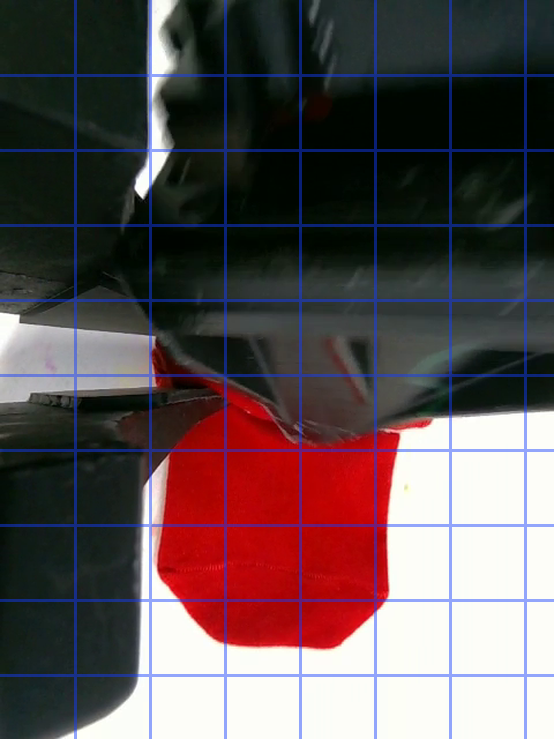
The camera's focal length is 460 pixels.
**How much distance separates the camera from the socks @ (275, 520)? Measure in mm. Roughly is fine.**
About 159 mm.

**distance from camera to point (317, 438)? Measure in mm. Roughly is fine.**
About 118 mm.

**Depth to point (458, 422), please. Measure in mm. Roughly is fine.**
About 170 mm.

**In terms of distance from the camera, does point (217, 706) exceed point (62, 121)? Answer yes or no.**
Yes.

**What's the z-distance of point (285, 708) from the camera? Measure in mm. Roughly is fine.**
About 167 mm.

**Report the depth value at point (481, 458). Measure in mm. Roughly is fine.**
About 171 mm.

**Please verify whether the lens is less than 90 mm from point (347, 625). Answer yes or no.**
No.

